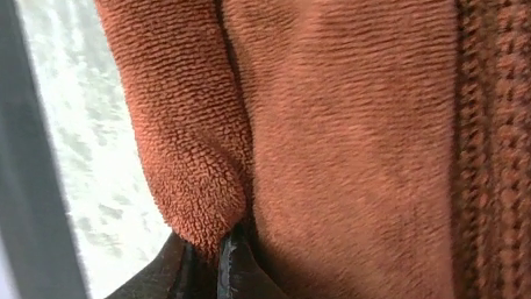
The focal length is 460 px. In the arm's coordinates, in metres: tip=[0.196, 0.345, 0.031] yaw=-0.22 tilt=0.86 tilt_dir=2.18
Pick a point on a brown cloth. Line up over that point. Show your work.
Brown cloth: at (358, 107)
Where the gripper would land: (249, 211)
Offset right in the picture ~ 0.050 m
Offset up in the picture ~ 0.049 m
Picture right, in the arm's axes = (cos(yaw), sin(yaw)) = (cos(-0.22), sin(-0.22)) = (0.976, -0.218)
Picture up, in the arm's axes = (-sin(yaw), cos(yaw)) = (0.218, 0.976)
Move = offset right * picture right + offset up * picture up = 0.050 * (0.976, -0.218) + 0.049 * (0.218, 0.976) = (0.059, 0.037) m
New position = tip + move = (0.196, 0.345) + (0.059, 0.037) = (0.255, 0.382) m
Length of the move = sqrt(0.059**2 + 0.037**2) = 0.070 m
Lined up to begin with (within 0.02 m)? 0.070 >= 0.02, so no
